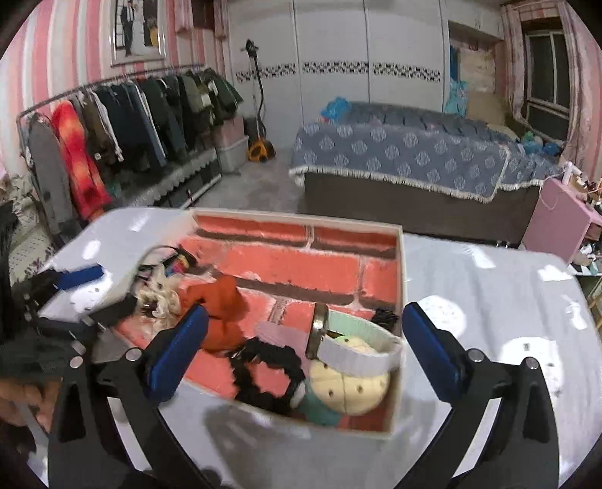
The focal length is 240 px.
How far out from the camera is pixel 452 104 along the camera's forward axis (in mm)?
2214

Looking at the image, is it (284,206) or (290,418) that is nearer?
(290,418)

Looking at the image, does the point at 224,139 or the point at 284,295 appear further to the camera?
the point at 224,139

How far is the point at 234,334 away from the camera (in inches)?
7.47

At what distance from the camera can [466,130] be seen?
70.11 inches

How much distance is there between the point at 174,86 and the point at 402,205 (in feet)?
6.350

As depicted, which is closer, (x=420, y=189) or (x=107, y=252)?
(x=107, y=252)

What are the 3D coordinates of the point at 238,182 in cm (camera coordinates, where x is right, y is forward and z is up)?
(-67.8, 242.9, 66.1)

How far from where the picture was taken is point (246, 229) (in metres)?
0.351

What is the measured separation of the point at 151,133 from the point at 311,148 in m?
1.150

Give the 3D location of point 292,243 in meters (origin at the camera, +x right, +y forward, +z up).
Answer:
(-0.011, 0.324, 0.001)

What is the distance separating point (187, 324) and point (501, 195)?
1643 millimetres

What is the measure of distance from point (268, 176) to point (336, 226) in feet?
7.661

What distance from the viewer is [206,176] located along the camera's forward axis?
227.0cm

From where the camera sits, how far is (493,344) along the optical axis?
16.2cm

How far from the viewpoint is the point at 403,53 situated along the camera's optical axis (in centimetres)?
203.5

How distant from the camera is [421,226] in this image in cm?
135.1
